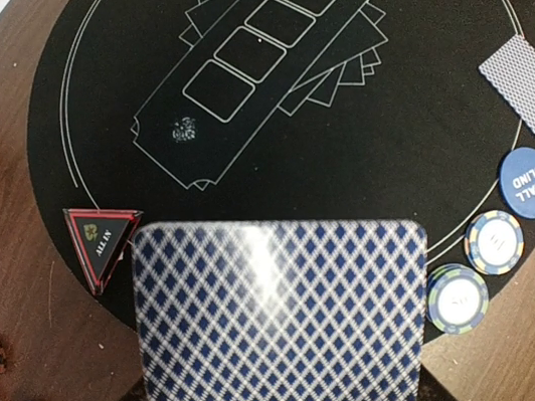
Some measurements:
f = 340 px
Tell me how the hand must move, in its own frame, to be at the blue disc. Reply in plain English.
16.0 cm to the right, 1.6 cm up and 11.1 cm forward in the gripper frame.
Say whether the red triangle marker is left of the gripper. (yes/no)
Yes.
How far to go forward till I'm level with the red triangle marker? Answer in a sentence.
I'd say 11.6 cm.
